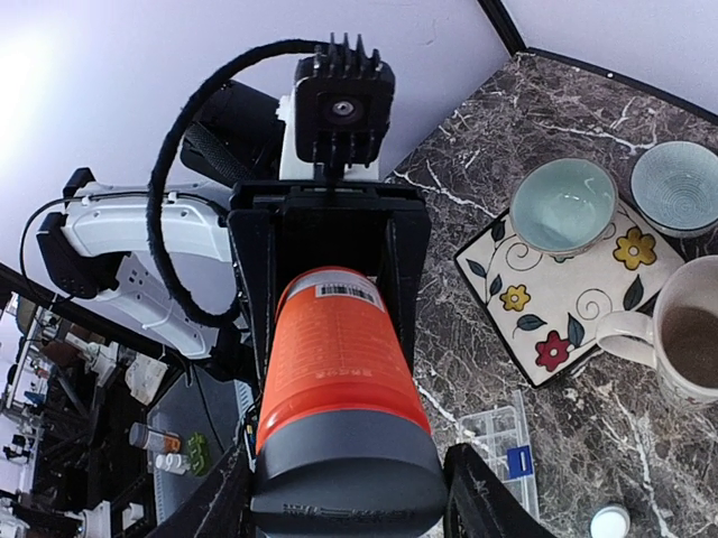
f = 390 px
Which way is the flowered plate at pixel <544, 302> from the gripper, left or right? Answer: right
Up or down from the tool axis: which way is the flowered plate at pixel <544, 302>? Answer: down
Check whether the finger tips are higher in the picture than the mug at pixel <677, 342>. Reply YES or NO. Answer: NO
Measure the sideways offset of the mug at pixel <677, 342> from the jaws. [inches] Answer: right: 11.7 inches
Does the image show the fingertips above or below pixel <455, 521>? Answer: above
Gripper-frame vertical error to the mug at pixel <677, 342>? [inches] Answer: down: 3.3 inches
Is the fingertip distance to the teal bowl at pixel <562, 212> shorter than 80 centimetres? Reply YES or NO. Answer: YES
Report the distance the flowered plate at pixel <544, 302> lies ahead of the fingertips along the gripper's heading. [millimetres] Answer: about 265 millimetres
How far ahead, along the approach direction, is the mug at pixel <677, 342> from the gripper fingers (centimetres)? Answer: about 14.2 centimetres
